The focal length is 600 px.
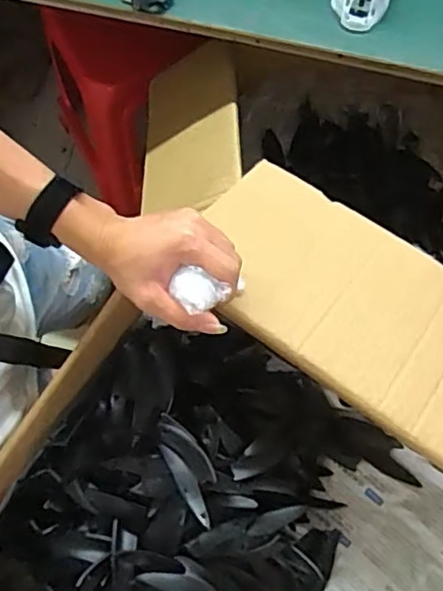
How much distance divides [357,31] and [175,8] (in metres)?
0.231

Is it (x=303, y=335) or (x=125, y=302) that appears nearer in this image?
(x=303, y=335)

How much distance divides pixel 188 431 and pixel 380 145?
67.9cm

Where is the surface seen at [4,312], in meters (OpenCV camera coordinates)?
(-0.193, 0.015, 0.534)

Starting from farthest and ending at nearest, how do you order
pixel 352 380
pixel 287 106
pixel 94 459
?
pixel 287 106 → pixel 94 459 → pixel 352 380

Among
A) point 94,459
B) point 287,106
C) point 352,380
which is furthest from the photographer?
point 287,106

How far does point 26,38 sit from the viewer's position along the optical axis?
1.515 meters

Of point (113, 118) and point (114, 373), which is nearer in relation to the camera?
point (114, 373)

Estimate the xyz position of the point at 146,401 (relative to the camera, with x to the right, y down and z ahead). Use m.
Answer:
(-0.071, 0.100, 0.575)

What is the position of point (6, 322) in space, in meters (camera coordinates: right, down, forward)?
(-0.188, 0.023, 0.525)

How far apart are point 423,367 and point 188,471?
0.744 ft

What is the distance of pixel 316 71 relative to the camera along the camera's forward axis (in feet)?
3.182

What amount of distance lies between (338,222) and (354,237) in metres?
0.023

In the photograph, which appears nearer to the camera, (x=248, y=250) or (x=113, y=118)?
(x=248, y=250)

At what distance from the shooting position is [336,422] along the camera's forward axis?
610 mm

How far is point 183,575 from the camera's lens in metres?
0.542

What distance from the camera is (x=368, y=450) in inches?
23.76

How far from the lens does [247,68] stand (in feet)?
3.161

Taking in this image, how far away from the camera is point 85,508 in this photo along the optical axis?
55.3cm

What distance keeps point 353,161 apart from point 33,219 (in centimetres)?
70.2

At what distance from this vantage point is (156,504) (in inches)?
21.63

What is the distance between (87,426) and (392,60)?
0.560m

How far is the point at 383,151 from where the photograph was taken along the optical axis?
102.0 cm
